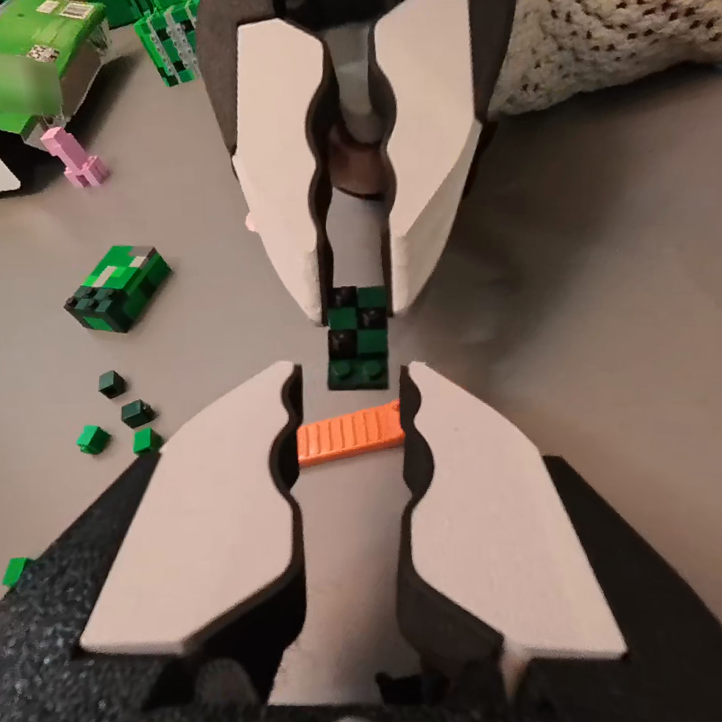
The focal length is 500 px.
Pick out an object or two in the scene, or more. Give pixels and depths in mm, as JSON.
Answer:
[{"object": "grey table", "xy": [652, 356], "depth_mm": 172}]

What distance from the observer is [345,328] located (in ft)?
0.457

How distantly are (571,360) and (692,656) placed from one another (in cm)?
12.9

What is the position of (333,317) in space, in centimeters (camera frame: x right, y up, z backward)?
(-0.8, 1.2, -14.2)

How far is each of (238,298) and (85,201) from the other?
203 millimetres

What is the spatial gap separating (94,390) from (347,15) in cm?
19.3

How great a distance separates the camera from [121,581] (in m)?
0.066

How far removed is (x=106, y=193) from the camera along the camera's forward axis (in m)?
0.369

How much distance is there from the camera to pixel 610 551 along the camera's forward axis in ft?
0.243

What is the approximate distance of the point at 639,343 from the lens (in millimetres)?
176

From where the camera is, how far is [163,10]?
424 mm

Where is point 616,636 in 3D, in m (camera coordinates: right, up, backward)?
(0.033, -0.036, -0.062)

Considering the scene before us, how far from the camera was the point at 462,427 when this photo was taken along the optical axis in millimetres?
101

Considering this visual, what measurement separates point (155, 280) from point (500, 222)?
0.184 meters

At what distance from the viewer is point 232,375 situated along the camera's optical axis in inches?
8.72
